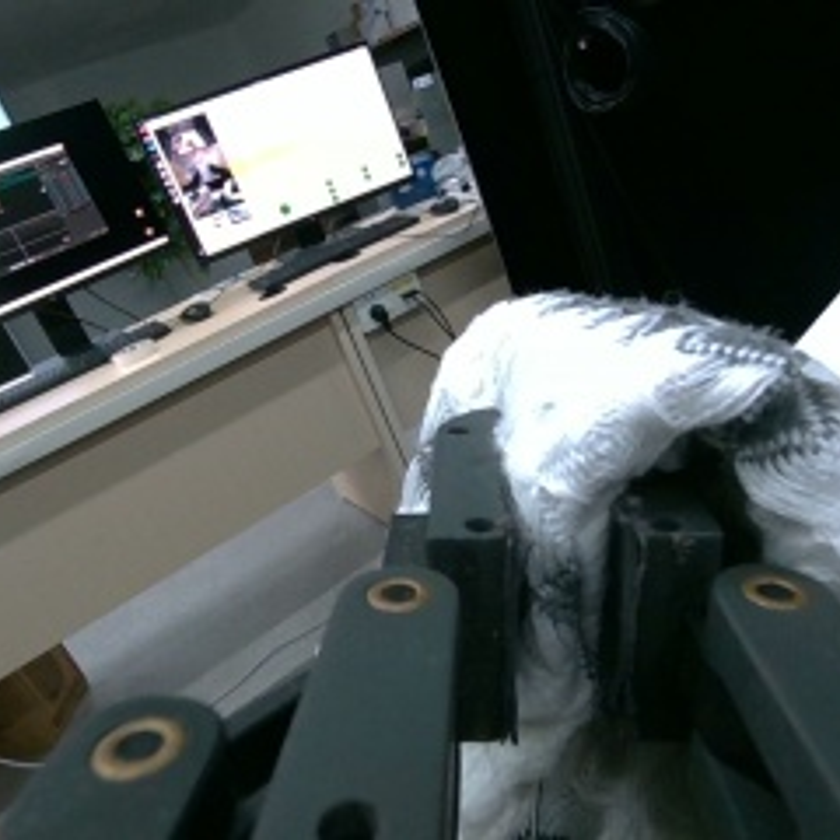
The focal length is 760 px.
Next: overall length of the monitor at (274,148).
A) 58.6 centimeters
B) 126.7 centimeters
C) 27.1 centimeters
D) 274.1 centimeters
A
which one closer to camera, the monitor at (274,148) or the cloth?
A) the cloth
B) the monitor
A
